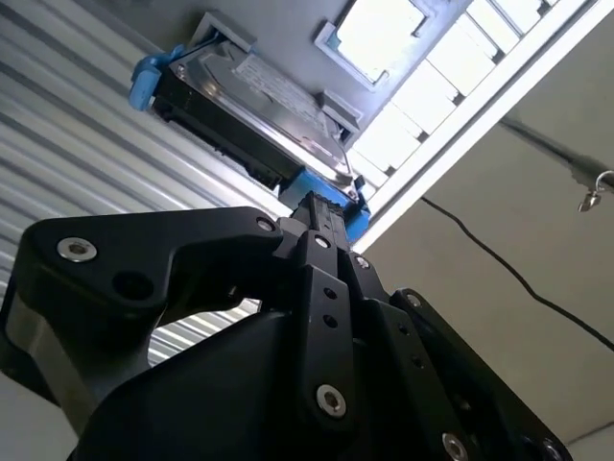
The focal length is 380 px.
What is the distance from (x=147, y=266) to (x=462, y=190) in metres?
1.19

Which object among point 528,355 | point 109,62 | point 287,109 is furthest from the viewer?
point 528,355

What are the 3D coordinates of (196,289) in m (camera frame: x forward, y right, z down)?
(0.099, -0.028, 0.016)

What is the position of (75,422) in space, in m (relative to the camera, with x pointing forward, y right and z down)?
(0.064, -0.039, 0.033)

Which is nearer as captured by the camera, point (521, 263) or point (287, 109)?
point (287, 109)

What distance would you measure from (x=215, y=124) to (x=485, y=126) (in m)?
0.25

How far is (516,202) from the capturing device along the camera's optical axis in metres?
1.17

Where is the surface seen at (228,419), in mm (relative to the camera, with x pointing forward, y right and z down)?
(62, -12, 31)

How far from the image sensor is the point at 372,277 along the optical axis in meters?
0.12

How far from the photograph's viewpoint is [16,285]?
0.07m

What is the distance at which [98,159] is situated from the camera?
32.6 cm

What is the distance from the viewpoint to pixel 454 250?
131.3 cm

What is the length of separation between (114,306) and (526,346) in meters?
1.88

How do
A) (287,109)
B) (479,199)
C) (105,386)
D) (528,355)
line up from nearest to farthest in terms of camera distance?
(105,386) < (287,109) < (479,199) < (528,355)

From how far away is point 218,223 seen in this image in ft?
0.33

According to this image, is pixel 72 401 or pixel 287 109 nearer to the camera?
pixel 72 401

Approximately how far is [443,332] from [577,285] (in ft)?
5.25

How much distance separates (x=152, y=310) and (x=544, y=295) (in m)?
1.64

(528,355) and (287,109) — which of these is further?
(528,355)

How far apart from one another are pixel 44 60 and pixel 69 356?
0.31 meters

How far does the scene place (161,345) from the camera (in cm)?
45.7

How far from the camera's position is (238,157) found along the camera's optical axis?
16.4 cm

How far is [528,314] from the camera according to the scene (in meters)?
1.48
